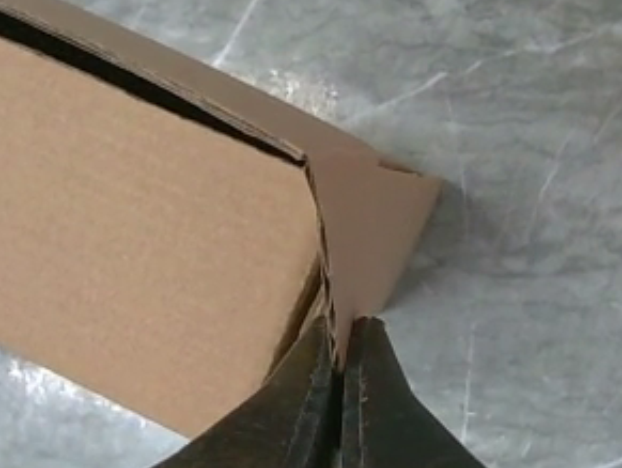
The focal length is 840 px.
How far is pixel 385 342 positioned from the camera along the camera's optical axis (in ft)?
0.425

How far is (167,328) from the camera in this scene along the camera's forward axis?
0.549 ft

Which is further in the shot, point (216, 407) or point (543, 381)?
point (543, 381)

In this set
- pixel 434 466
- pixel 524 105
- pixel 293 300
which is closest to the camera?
pixel 434 466

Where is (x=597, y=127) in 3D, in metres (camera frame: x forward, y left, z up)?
(0.326, -0.114, 0.042)

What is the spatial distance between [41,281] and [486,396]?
213 mm

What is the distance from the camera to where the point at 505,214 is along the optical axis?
1.095 feet

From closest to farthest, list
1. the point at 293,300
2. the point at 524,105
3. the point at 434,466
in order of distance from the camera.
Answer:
1. the point at 434,466
2. the point at 293,300
3. the point at 524,105

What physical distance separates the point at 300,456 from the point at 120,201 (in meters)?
0.092

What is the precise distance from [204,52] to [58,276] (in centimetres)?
20.4

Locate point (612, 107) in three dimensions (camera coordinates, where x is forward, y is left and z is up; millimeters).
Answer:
(325, -119, 50)

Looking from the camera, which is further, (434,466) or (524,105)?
(524,105)

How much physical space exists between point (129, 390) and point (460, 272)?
192 mm

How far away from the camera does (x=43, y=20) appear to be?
0.558 ft

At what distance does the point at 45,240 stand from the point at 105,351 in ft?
0.082

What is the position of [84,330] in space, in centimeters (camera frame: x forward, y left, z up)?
(17.3, 4.5, -1.9)

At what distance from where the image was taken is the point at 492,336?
33.6 cm

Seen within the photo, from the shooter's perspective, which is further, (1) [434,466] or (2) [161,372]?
(2) [161,372]

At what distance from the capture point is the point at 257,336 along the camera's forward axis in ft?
0.529

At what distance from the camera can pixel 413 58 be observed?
0.340 m

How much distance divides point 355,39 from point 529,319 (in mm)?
134

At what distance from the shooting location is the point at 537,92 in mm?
331

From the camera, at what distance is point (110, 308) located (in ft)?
0.559
